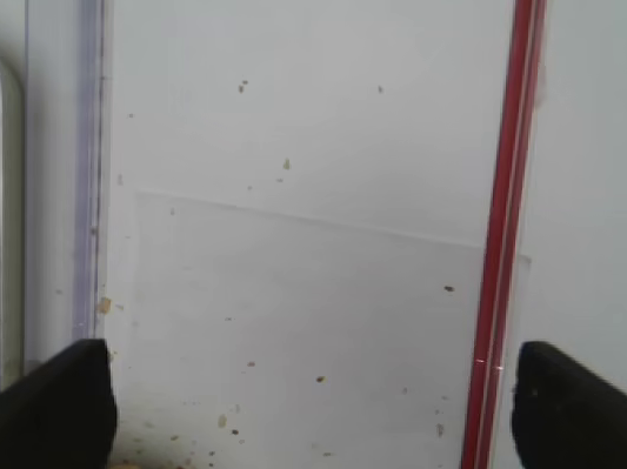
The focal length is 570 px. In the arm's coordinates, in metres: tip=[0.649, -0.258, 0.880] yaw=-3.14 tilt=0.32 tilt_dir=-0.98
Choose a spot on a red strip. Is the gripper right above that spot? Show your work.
Red strip: pixel (505, 245)
Where the gripper would land: (362, 279)
Error right in the image ≈ 0.054 m
Error up in the image ≈ 0.015 m
Image right, in the arm's axes = (cos(yaw), sin(yaw)) = (cos(-3.14), sin(-3.14)) = (-1.000, -0.002)
Image up, in the arm's axes = (-sin(yaw), cos(yaw)) = (0.002, -1.000)
Move = error right · image right + error up · image up = 0.054 · (-1.000, -0.002) + 0.015 · (0.002, -1.000) = (-0.054, -0.015) m
Goal = tip + move = (0.649, -0.258) + (-0.054, -0.015) = (0.595, -0.273) m
Length of the move = √((-0.054)² + (-0.015)²) = 0.056 m
Lined up (within 0.02 m)? 0.056 ≥ 0.02, so no
